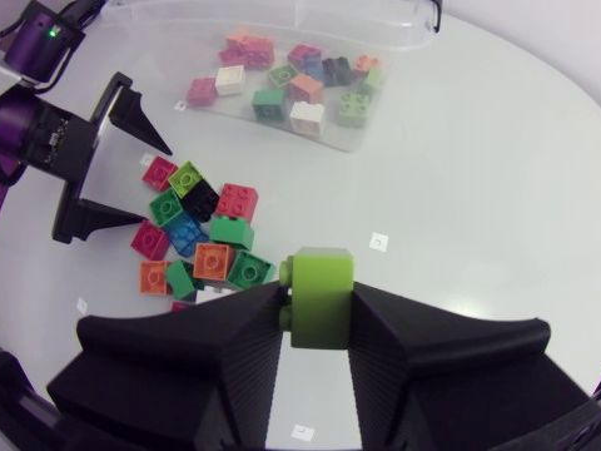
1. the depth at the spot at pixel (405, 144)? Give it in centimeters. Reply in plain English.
The distance between the lens and the spot at pixel (405, 144) is 28.5 centimetres.
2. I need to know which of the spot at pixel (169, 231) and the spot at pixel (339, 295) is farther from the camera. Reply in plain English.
Of the pair the spot at pixel (169, 231) and the spot at pixel (339, 295), the one farther out is the spot at pixel (169, 231).
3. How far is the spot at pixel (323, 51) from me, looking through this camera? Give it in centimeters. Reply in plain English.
The distance from the camera to the spot at pixel (323, 51) is 15.6 centimetres.
